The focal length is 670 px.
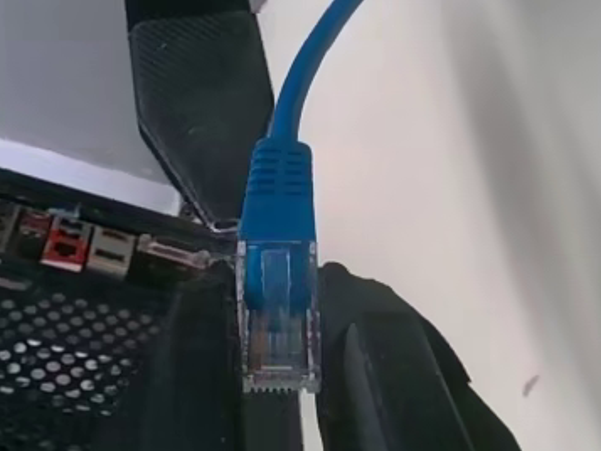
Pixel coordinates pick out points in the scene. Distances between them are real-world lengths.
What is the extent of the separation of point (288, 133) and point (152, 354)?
4.4 centimetres

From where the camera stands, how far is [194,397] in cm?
6.6

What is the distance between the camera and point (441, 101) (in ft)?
0.83

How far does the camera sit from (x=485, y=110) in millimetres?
226

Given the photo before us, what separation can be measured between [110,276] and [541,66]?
8.18 inches

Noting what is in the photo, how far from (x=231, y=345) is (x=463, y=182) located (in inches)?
6.58

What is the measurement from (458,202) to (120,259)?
174 mm

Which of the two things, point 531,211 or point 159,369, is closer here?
point 159,369

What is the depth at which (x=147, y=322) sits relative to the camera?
0.30 metres

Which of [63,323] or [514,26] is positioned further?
[63,323]

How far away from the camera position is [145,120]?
0.403 ft

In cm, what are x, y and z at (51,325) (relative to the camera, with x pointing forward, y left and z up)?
(28.0, 10.9, -4.4)

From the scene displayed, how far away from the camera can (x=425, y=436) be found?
0.07m

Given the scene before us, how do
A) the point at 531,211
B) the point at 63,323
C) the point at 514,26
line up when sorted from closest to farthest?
the point at 531,211, the point at 514,26, the point at 63,323

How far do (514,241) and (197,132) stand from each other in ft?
0.36

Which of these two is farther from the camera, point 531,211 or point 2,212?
point 2,212

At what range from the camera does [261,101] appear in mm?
124

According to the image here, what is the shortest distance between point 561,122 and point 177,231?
0.714ft

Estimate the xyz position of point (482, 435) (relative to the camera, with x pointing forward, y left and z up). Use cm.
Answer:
(6.7, -1.8, -2.1)

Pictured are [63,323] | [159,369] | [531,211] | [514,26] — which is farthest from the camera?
[63,323]

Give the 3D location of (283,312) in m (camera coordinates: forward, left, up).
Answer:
(0.087, 0.002, -0.011)

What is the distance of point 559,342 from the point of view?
0.551 feet

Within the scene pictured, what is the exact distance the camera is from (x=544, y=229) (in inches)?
7.25
